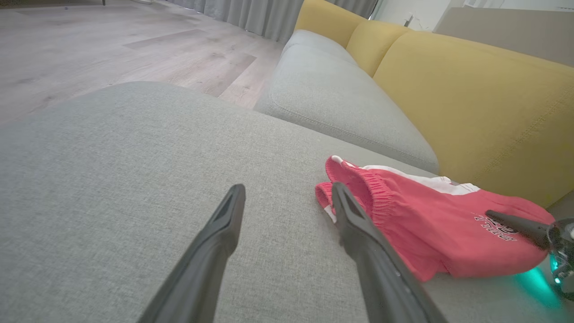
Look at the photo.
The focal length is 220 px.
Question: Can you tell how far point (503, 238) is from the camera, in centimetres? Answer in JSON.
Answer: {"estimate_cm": 22.0}

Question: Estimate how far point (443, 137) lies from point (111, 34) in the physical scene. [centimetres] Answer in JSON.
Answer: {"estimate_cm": 200.7}

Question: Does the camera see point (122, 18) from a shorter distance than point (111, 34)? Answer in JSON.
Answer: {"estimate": false}

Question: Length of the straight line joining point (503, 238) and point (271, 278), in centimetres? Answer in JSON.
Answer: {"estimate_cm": 24.6}

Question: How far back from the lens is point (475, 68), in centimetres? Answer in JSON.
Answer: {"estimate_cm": 68.0}

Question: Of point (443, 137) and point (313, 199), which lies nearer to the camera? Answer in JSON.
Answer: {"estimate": "point (313, 199)"}

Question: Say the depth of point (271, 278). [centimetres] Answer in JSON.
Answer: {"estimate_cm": 16.7}

